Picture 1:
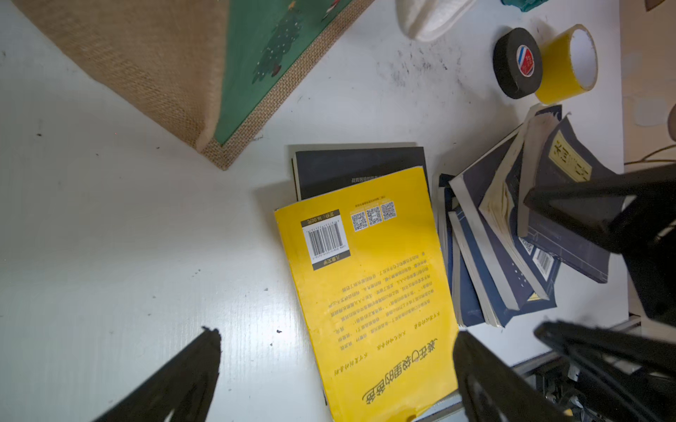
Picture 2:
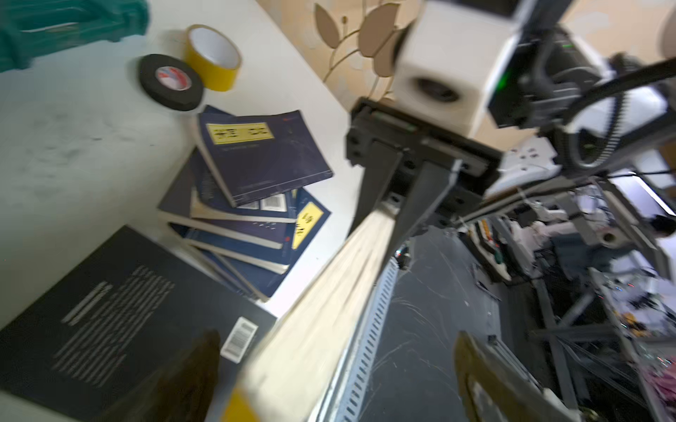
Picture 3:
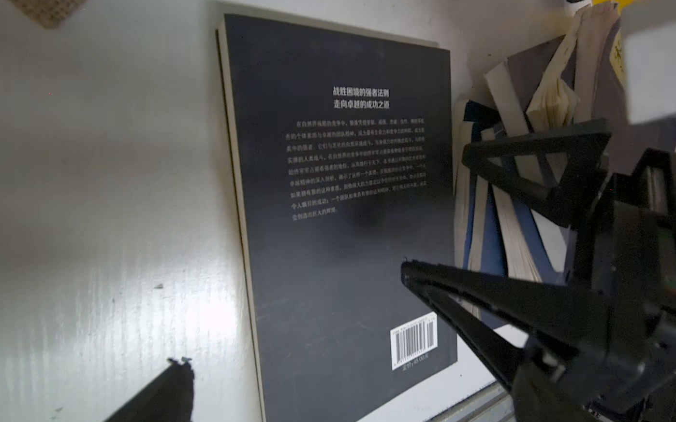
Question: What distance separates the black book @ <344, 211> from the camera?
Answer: 18.2 cm

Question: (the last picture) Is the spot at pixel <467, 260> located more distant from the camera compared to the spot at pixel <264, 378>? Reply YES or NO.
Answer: YES

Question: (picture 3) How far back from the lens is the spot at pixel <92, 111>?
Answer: 12.6 cm

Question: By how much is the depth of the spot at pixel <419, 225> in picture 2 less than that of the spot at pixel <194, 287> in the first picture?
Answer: 2.7 cm

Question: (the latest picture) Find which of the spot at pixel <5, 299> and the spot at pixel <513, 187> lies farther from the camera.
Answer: The spot at pixel <513, 187>

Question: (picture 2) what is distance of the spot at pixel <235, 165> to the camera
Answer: 31.5 cm

